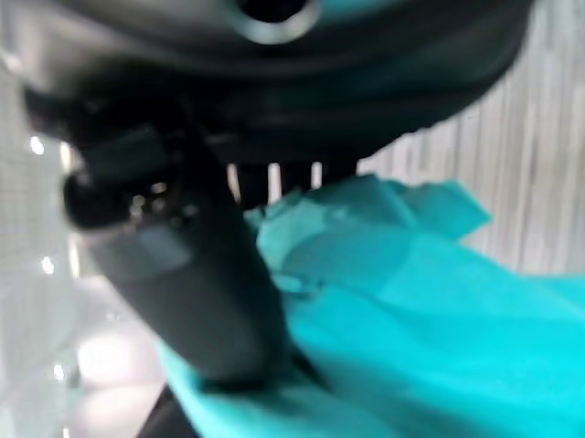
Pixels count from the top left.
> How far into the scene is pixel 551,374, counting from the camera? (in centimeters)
8.6cm.
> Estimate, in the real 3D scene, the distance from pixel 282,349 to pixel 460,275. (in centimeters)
6.8cm.
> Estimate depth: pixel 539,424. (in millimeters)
82mm.
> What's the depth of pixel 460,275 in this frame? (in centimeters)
9.9cm.
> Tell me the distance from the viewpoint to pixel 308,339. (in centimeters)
8.9cm.
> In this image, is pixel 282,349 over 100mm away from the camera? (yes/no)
No.
